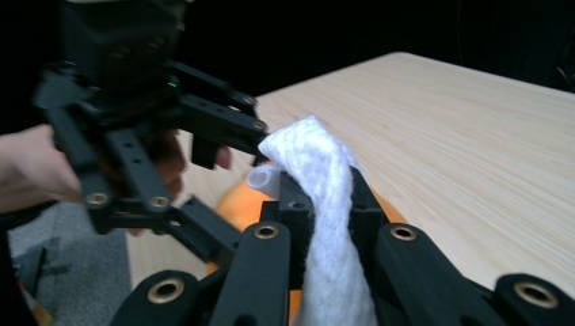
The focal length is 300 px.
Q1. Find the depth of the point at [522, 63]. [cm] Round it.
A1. ~132 cm

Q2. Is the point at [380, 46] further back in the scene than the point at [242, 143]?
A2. yes

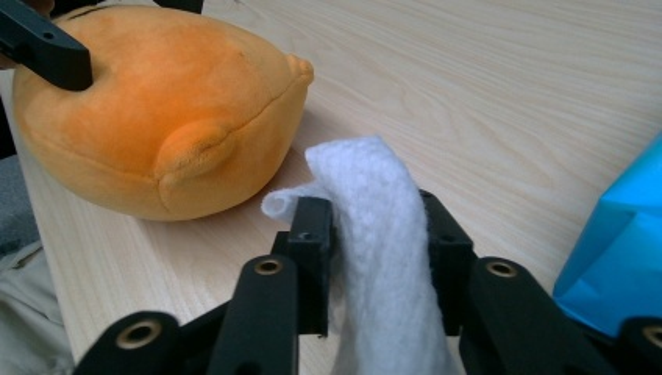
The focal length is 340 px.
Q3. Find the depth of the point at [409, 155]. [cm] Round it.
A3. ~21 cm

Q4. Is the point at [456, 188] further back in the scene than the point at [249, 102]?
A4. yes

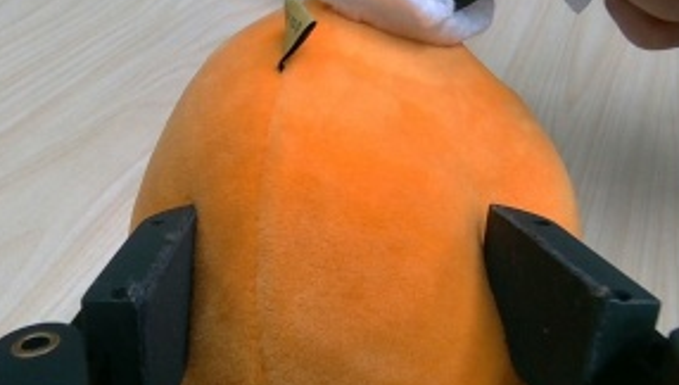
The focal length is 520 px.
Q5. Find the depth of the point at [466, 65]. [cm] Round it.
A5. ~11 cm

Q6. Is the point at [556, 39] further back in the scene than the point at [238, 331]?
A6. yes

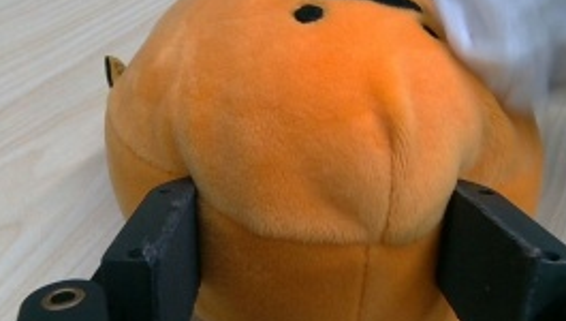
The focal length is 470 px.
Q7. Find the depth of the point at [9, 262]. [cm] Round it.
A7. ~16 cm

